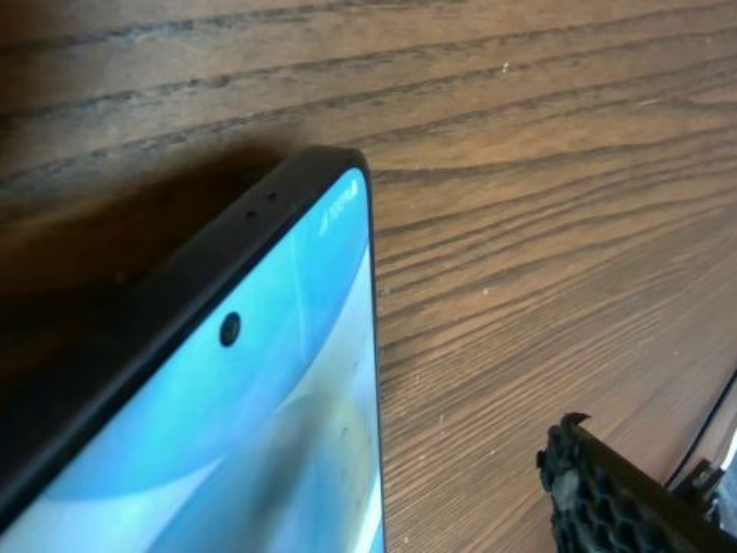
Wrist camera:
Left or right of the claw is the phone?

left

Tell me the distance between the camera and the phone. [millimeters] A rough figure will do. Digits only.

59

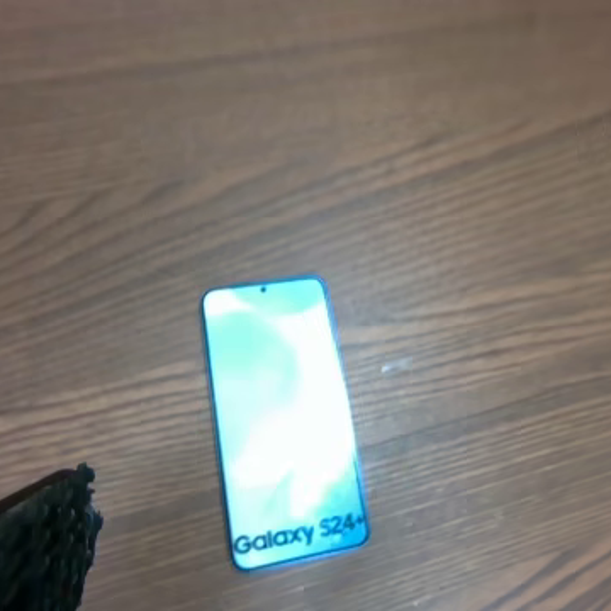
Left or right of the claw is the phone?

left

Tell me the distance between the camera and the phone. [millimeters] A rough figure will do. Digits only.

316

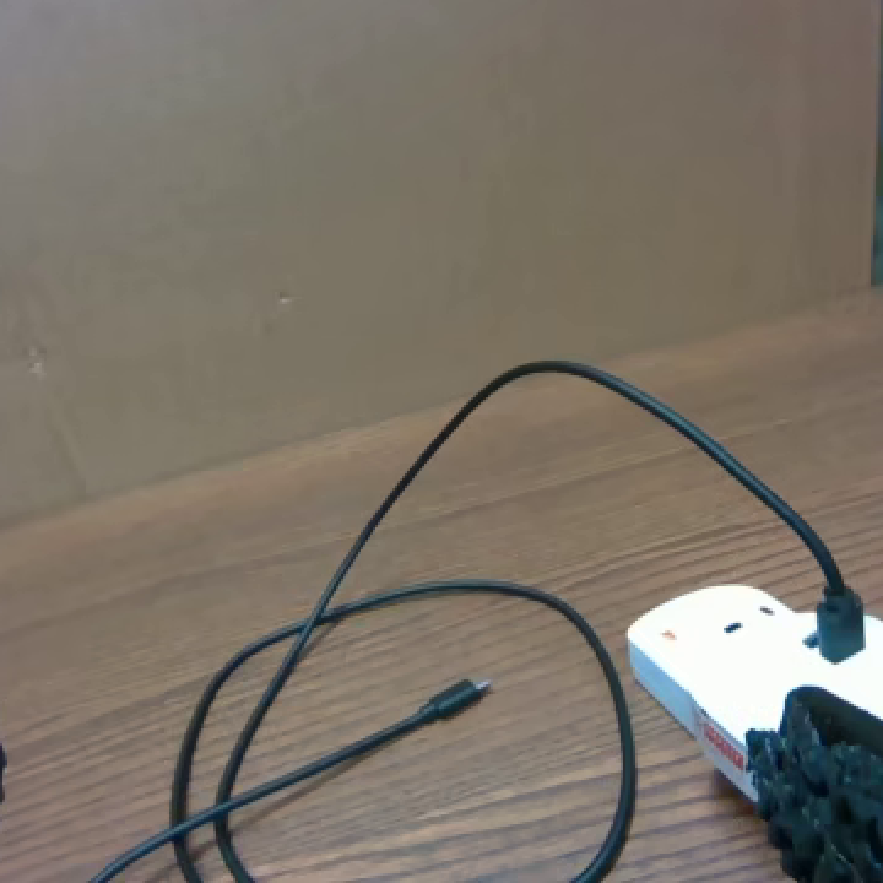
Left or right of the claw is the black plug located at 837,614?

right

Tell me the distance between the camera and the black plug located at 837,614. [millimeters] A rough figure will do. Digits only.

259

